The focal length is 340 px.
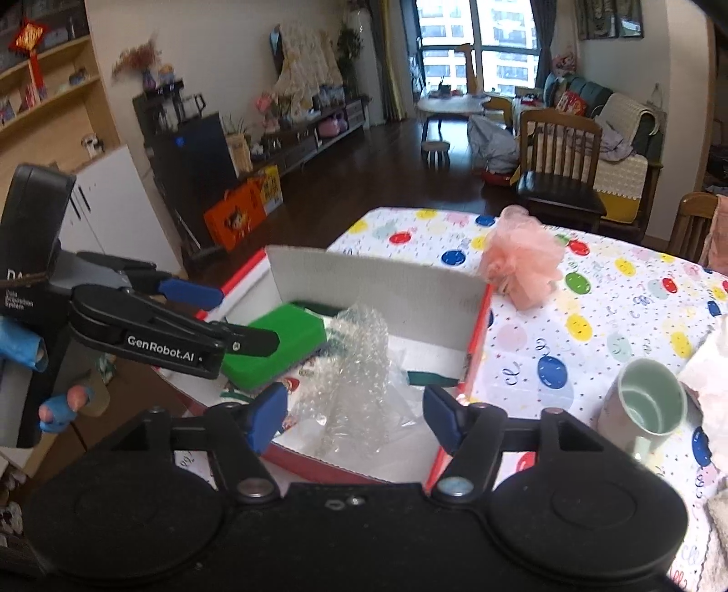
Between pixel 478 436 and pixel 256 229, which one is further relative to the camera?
pixel 256 229

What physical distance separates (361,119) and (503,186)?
2.355m

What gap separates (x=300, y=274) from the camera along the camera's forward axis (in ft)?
1.353

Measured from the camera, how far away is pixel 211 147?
1.884 metres

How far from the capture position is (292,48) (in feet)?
8.519

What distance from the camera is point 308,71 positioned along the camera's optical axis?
2871 millimetres

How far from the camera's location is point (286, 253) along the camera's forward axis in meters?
0.400

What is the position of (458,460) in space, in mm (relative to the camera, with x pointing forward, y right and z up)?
(67, 22, -32)

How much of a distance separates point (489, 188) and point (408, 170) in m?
0.754

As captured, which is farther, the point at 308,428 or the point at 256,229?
the point at 256,229

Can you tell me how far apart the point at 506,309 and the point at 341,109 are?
3750mm

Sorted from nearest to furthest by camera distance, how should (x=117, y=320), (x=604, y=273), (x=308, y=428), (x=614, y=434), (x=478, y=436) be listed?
1. (x=478, y=436)
2. (x=117, y=320)
3. (x=614, y=434)
4. (x=308, y=428)
5. (x=604, y=273)

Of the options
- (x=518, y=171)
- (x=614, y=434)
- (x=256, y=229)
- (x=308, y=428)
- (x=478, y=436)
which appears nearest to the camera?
(x=478, y=436)

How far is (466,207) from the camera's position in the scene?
2089 mm

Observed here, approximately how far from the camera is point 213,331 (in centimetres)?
16.0

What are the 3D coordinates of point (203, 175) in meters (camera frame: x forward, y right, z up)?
(1.893, -0.972, 0.885)

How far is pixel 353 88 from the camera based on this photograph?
11.893 feet

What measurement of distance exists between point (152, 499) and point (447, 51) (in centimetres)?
520.7

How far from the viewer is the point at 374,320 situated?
352 mm

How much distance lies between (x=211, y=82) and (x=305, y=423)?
277.0cm

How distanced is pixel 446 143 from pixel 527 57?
2.474 metres

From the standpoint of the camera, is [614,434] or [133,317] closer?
[133,317]

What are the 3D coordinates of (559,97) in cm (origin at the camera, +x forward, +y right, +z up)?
(256.0, 214.6, 227.9)
